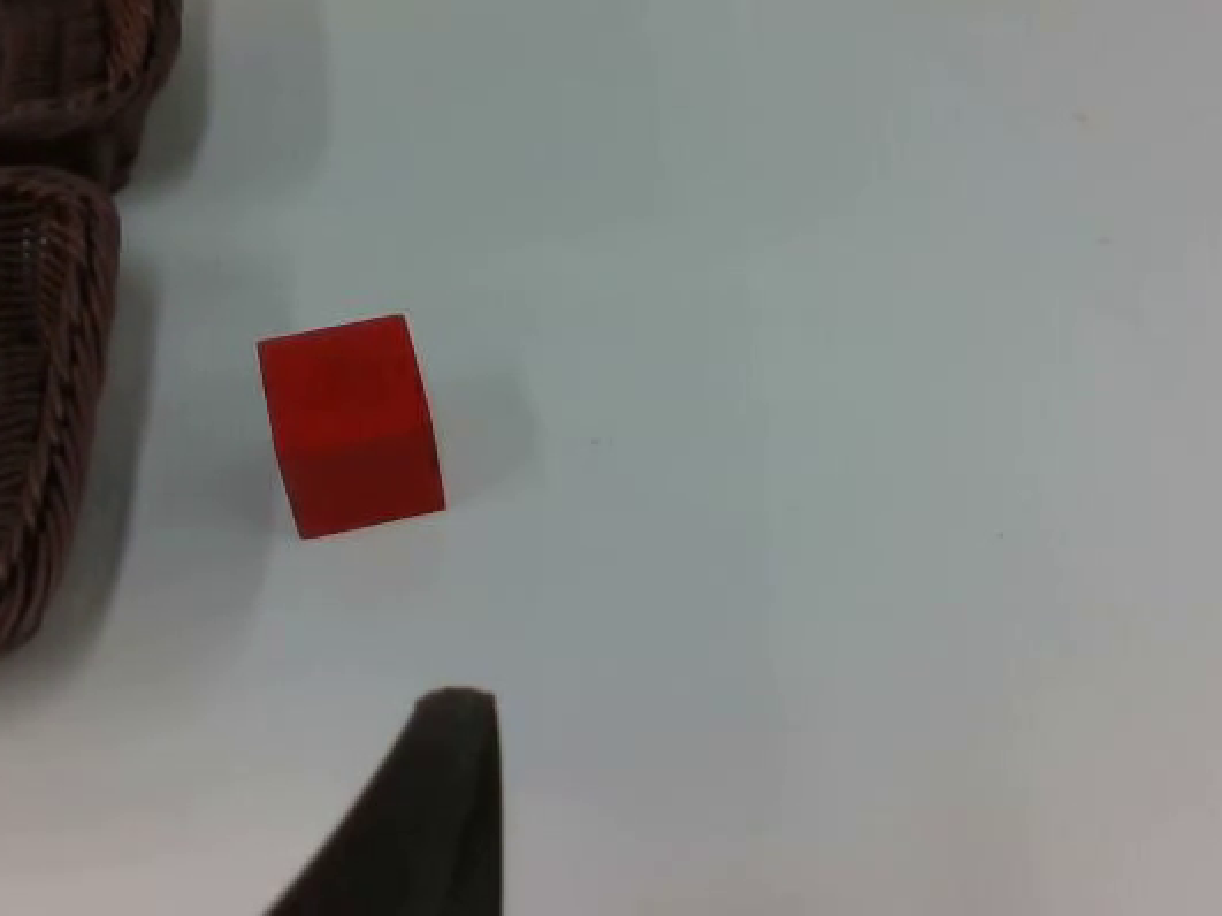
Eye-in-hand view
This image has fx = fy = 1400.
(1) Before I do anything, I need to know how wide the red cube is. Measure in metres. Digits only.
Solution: 0.047
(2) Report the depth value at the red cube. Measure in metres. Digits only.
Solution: 0.442
